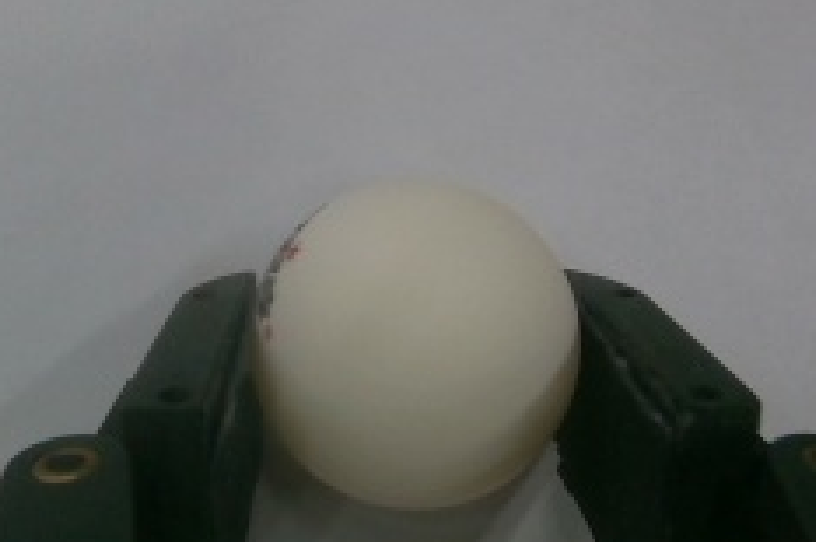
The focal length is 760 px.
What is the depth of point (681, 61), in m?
0.15
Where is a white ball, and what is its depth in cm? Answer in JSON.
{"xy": [418, 319], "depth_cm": 6.8}
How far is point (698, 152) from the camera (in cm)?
14.1
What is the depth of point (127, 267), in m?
0.12
